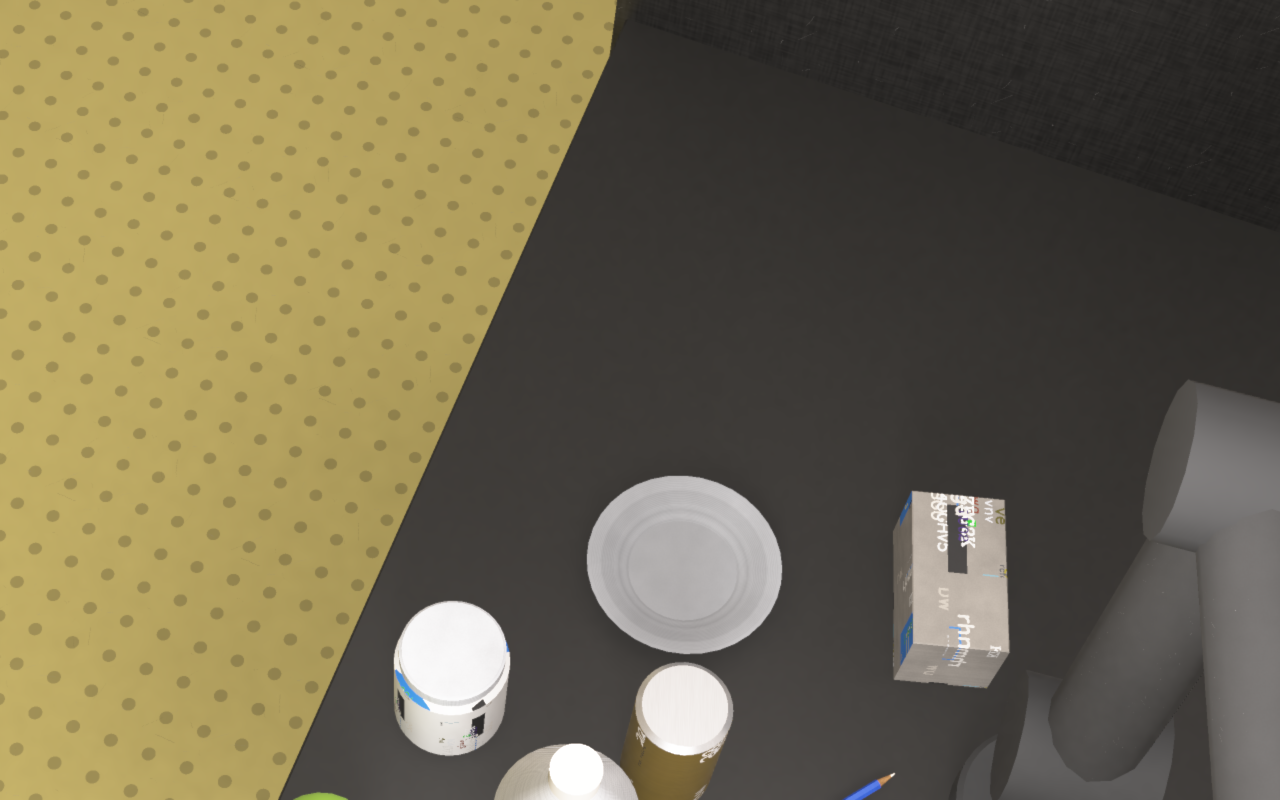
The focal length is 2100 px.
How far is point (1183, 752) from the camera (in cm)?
155.6
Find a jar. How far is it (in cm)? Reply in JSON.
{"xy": [451, 678], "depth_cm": 141.6}
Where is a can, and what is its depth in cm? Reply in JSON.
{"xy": [676, 732], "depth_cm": 139.5}
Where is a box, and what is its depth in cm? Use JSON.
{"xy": [950, 590], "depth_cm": 152.6}
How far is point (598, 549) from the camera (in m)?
1.575
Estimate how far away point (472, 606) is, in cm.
144.4
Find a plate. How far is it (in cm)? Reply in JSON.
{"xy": [684, 564], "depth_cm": 158.8}
